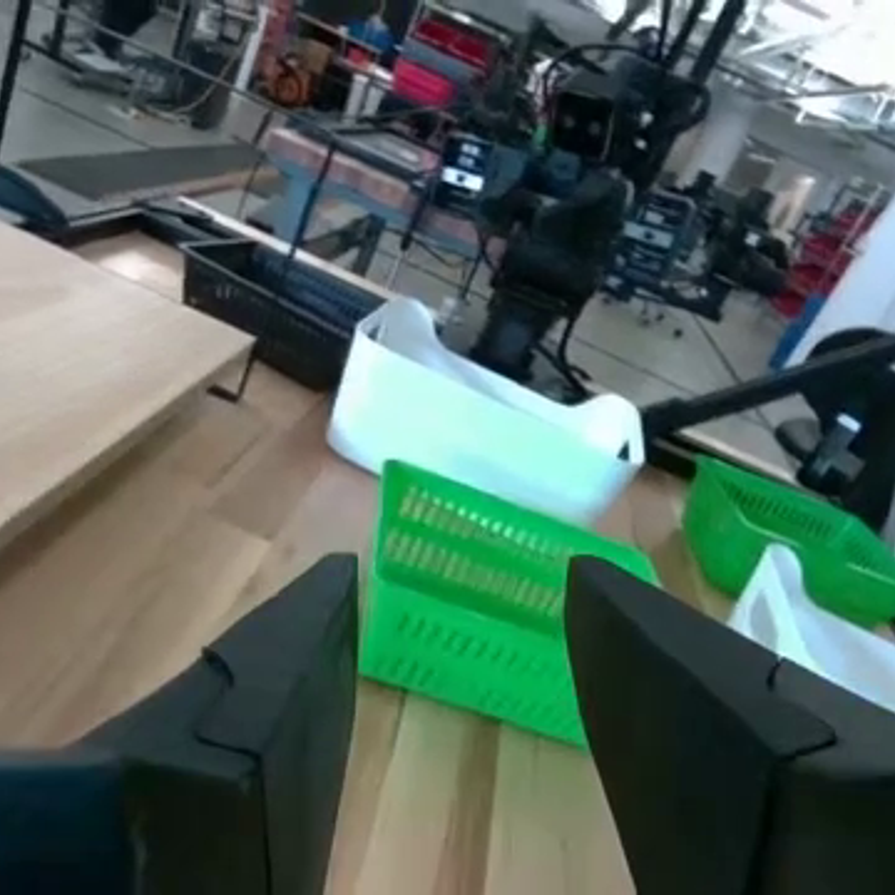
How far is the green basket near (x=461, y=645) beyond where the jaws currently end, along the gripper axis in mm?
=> 190 mm.
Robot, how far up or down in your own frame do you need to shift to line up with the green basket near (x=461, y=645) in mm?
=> 132 mm down.
